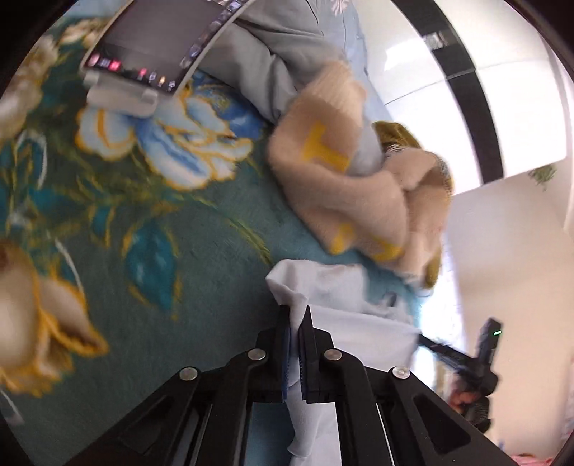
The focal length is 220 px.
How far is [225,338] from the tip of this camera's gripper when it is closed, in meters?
0.05

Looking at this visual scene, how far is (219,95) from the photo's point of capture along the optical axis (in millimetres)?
180

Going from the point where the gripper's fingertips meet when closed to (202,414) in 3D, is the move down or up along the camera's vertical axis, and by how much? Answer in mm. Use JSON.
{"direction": "down", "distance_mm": 23}

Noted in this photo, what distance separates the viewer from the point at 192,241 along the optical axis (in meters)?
0.14

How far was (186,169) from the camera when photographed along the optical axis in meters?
0.14

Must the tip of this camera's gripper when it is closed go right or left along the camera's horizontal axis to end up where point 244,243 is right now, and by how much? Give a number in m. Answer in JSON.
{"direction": "left", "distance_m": 0.035}

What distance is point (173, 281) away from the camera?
0.13 metres

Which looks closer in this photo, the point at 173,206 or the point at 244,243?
the point at 173,206

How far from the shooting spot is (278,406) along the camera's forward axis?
149 mm

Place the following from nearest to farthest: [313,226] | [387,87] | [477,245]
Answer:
[313,226] < [387,87] < [477,245]

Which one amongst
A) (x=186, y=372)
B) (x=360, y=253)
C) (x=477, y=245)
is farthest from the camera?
(x=477, y=245)

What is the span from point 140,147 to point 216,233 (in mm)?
91

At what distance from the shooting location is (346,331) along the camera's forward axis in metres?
0.20

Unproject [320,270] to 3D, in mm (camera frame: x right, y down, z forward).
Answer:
(28, 17, 196)

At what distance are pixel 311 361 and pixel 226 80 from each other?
0.26m

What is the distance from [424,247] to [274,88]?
25.3cm

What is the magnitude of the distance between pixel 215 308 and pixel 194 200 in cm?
7.9

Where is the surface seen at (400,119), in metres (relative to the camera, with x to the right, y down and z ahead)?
(0.775, -0.919, 1.190)

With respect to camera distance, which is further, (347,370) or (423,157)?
(423,157)

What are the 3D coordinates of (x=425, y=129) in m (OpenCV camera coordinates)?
(0.980, -0.876, 1.186)

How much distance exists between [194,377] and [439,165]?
325 millimetres

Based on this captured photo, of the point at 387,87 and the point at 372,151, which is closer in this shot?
the point at 372,151

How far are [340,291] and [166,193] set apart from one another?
0.562 ft

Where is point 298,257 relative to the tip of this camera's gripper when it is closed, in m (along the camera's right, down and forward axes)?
(0.009, -0.029, 0.074)

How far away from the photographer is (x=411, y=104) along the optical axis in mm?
1069

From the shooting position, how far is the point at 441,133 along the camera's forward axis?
1160 millimetres

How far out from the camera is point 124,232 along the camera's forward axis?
0.11m
